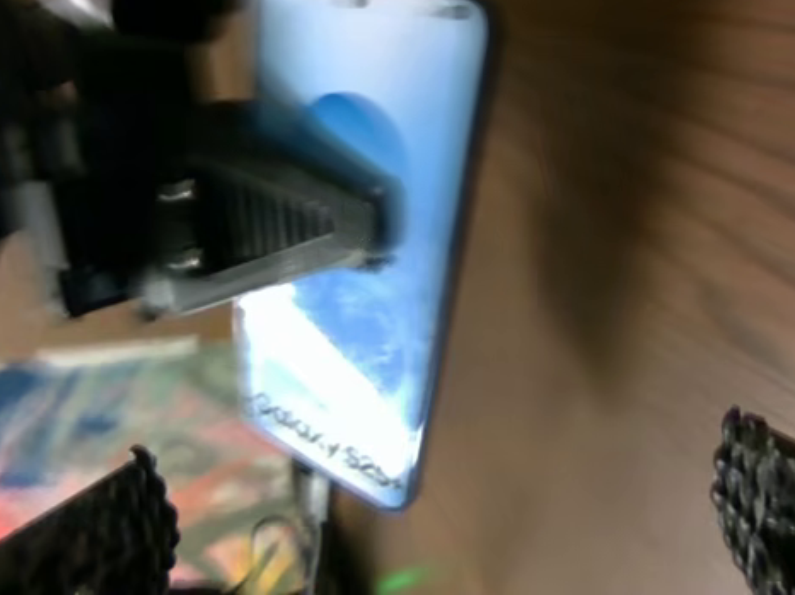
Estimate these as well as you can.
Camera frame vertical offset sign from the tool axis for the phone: up
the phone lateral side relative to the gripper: left
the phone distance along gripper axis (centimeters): 7.6
